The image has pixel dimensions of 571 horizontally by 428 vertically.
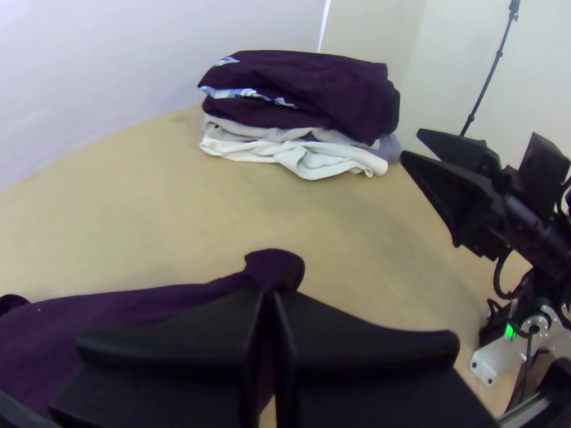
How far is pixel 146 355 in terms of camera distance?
0.036m

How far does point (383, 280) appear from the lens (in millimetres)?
310

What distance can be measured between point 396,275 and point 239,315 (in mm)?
300

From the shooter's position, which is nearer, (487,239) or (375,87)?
(487,239)

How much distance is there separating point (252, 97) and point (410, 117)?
1596 mm

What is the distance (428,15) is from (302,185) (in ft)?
5.333

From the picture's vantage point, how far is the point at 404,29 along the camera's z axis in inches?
45.52

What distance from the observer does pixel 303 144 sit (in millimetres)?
400

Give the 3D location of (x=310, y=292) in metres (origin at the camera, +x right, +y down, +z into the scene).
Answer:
(0.027, 0.084, 0.285)

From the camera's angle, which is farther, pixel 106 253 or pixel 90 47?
pixel 90 47

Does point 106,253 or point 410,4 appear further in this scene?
point 410,4

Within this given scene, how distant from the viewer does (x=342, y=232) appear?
35.1cm

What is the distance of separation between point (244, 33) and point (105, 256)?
647 millimetres

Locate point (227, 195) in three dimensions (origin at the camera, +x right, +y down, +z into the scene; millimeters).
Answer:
(-78, -25, 361)

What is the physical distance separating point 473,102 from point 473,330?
1542 mm

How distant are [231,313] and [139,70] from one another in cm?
62.0

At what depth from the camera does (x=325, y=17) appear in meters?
0.762

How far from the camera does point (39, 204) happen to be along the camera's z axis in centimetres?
28.7

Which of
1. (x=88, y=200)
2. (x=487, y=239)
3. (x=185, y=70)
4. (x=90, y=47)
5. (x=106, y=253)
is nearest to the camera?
(x=487, y=239)

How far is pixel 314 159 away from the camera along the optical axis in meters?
0.414

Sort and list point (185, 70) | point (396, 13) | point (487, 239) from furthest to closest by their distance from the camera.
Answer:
point (396, 13), point (185, 70), point (487, 239)

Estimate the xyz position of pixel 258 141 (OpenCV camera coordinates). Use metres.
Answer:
(-0.041, -0.110, 0.404)

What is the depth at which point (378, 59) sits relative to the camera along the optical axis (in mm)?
1168
